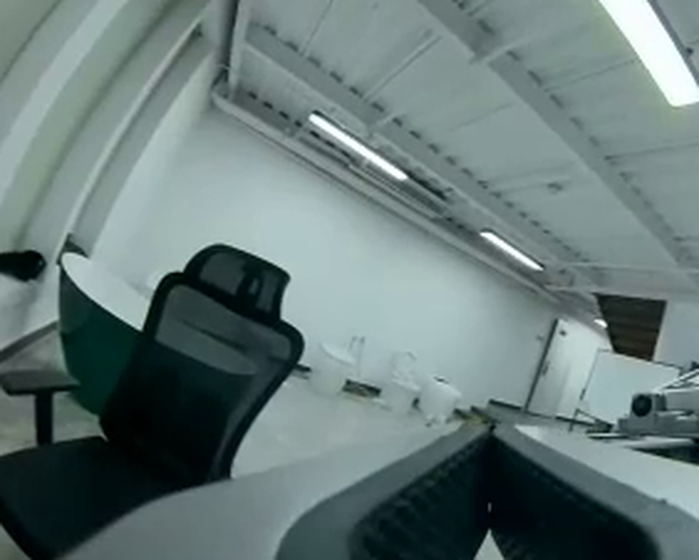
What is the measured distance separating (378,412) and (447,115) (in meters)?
3.548

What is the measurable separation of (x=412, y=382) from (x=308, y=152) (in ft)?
10.684

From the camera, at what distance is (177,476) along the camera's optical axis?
1054 millimetres

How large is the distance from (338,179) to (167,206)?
1983mm

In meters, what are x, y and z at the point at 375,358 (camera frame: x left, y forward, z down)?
(-0.316, 5.019, 1.032)

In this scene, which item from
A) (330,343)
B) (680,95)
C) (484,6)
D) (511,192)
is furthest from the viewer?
(330,343)

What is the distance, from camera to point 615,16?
3.124 ft

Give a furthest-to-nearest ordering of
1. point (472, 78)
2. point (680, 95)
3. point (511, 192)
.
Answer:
point (511, 192)
point (472, 78)
point (680, 95)

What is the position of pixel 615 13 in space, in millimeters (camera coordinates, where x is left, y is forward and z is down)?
(-912, 940, -1009)

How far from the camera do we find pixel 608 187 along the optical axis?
89.80 inches

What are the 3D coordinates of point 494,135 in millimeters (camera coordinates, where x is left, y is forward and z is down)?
(-1128, 2753, -1196)

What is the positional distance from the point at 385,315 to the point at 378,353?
19.86 inches

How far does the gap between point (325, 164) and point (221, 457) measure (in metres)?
3.947

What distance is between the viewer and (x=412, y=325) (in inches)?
198.56

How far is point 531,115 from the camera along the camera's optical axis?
203.4 cm

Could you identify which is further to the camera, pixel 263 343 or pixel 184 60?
pixel 184 60

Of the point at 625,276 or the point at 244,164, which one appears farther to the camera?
the point at 244,164

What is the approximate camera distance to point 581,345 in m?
4.370

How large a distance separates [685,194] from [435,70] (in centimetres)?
215.8

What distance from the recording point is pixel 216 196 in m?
4.398

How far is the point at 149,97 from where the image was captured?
113.42 inches

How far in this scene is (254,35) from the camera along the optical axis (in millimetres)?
2975

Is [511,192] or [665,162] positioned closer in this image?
[665,162]
